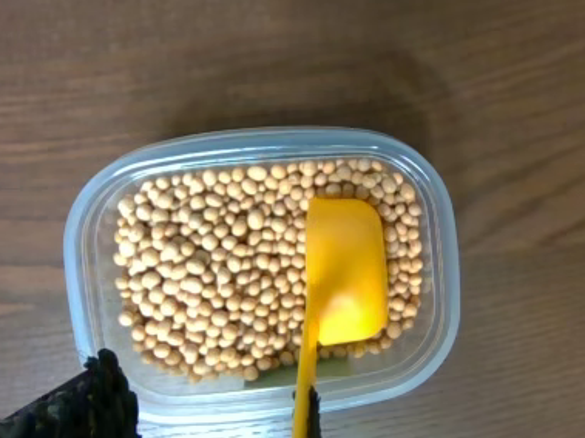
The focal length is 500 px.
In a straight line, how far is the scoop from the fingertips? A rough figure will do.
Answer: around 11 centimetres
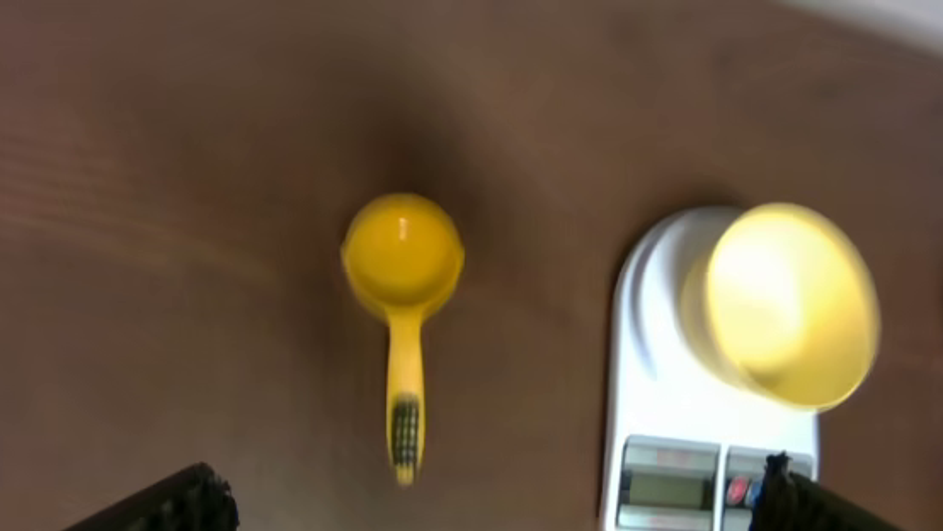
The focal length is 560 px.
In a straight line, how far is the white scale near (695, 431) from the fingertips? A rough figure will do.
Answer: around 29 centimetres
